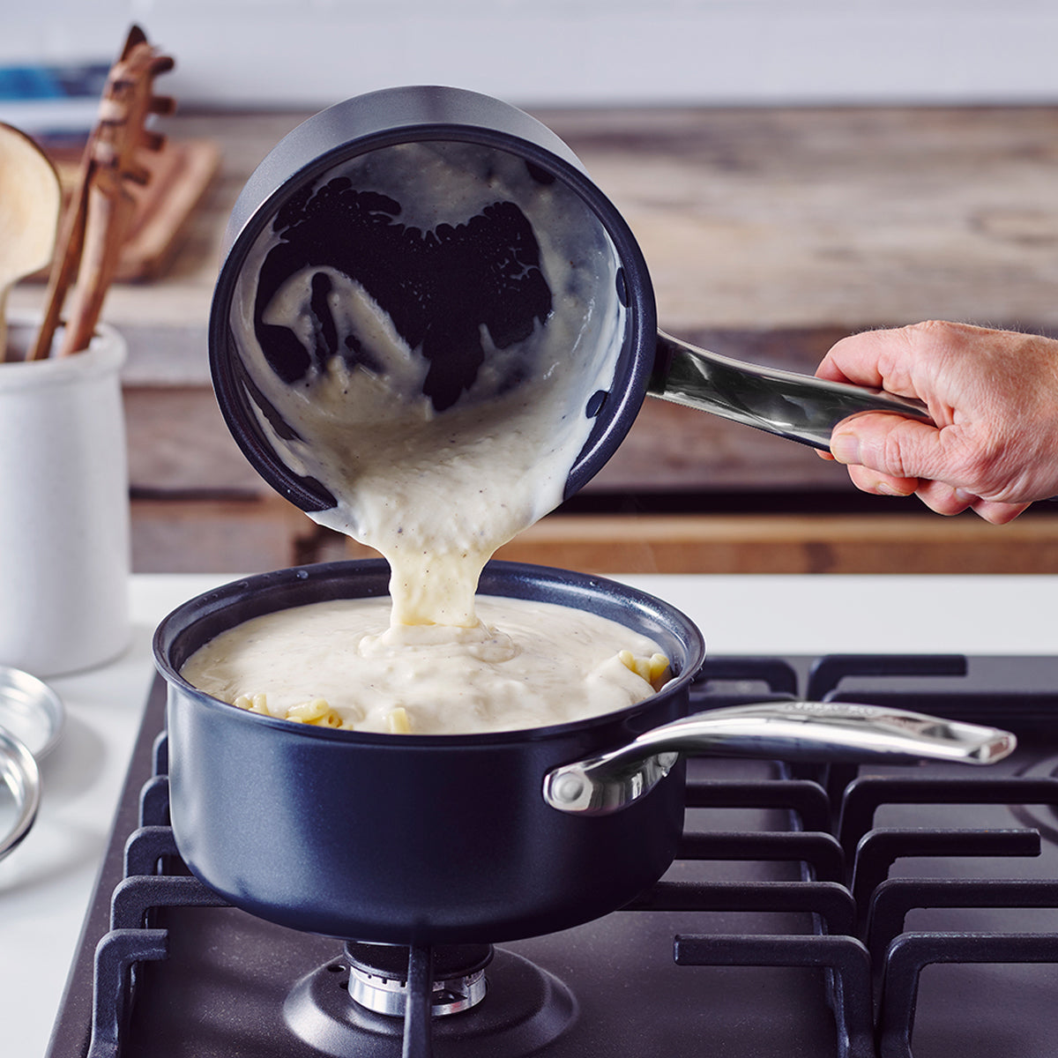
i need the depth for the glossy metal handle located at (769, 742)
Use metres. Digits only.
0.711
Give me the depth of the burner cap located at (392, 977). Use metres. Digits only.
0.784
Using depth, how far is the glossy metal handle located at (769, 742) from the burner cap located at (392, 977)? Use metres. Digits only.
0.171
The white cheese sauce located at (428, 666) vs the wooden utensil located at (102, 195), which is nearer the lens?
white cheese sauce
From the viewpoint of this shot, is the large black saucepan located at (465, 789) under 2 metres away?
yes
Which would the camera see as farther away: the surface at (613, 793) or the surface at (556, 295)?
surface at (556, 295)
